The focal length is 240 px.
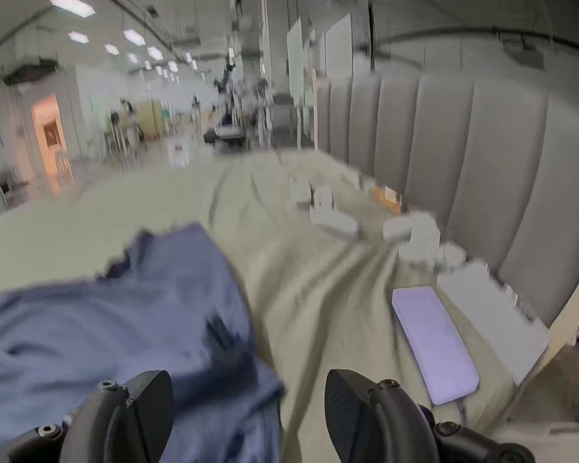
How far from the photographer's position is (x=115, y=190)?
2.426 feet

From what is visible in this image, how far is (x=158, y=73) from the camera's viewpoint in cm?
533.7

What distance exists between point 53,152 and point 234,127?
18.825 feet

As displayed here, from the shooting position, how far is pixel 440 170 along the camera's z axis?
1.577 ft

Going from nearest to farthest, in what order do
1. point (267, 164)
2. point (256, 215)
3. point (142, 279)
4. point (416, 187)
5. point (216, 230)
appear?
1. point (142, 279)
2. point (216, 230)
3. point (256, 215)
4. point (416, 187)
5. point (267, 164)

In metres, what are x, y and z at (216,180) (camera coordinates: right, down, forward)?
(-0.224, -0.167, 0.736)

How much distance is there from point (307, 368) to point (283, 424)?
0.209 ft

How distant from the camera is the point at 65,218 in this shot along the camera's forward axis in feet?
1.795

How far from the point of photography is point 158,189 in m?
0.697

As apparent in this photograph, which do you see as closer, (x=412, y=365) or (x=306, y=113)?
(x=412, y=365)

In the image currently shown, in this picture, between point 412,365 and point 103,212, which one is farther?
point 103,212

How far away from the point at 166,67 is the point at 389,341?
7823 millimetres

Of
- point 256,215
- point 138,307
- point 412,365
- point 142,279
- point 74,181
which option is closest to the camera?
point 412,365

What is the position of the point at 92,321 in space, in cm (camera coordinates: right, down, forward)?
(-26.5, 11.5, 23.7)

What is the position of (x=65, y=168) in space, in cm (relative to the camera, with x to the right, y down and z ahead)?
(-567.7, -195.4, 436.6)

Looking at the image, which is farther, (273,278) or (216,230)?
(216,230)

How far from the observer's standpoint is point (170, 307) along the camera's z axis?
0.270 m

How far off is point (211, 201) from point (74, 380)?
0.496m

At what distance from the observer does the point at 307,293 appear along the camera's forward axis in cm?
31.9

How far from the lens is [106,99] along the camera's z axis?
16.810ft

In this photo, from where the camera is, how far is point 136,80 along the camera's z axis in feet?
17.158

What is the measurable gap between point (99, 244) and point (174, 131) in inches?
278.55

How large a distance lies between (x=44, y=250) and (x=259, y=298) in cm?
57.3
